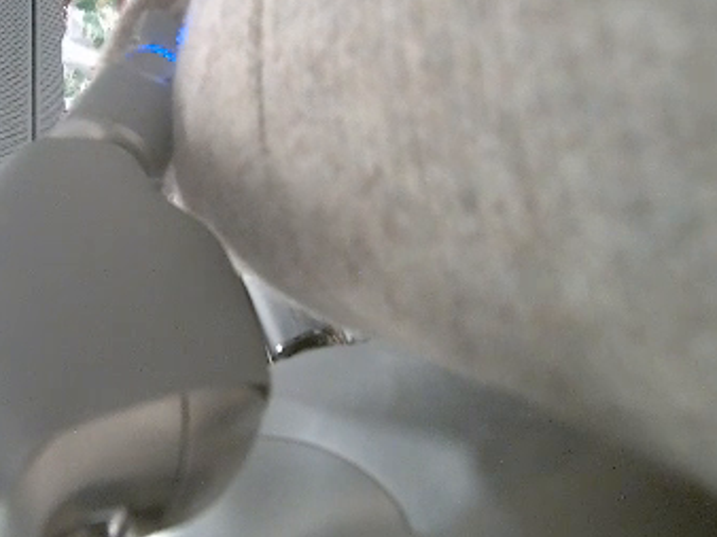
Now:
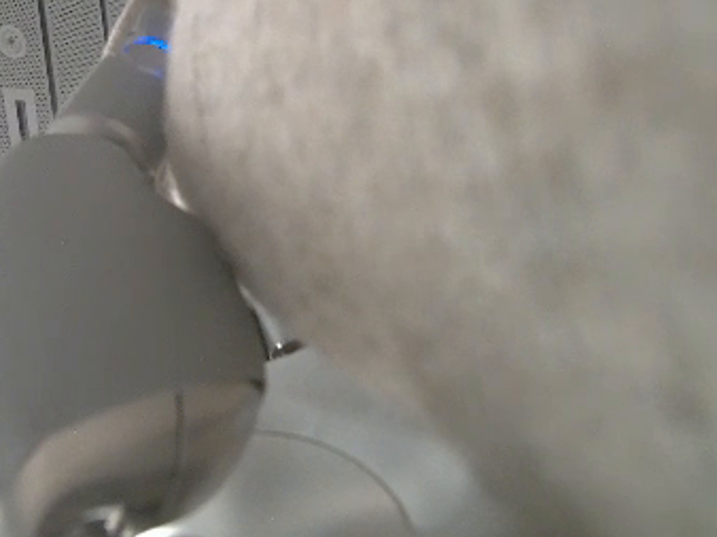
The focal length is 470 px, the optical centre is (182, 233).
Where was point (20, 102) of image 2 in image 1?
out of view
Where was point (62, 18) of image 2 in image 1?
out of view
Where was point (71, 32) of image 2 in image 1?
out of view
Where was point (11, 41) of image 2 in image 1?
out of view
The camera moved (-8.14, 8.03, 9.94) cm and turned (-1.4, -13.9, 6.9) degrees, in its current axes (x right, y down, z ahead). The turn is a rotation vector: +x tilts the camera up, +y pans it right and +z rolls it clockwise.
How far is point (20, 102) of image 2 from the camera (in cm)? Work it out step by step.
Match in image 1: out of view, so can't triangulate
Depth ≈ 118.5 cm
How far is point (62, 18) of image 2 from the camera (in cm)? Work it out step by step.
Match in image 1: out of view, so can't triangulate
Depth ≈ 127.4 cm
